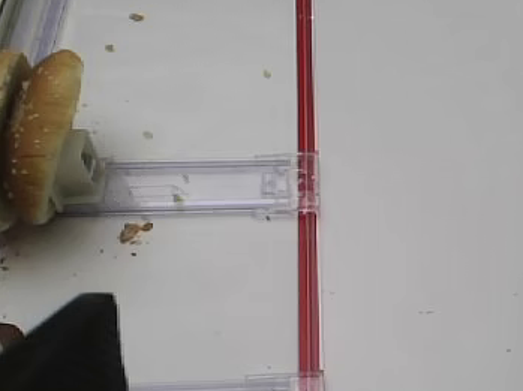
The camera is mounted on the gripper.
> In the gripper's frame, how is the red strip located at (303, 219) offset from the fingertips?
Left: 2.3 cm, down: 10.7 cm and forward: 25.7 cm.
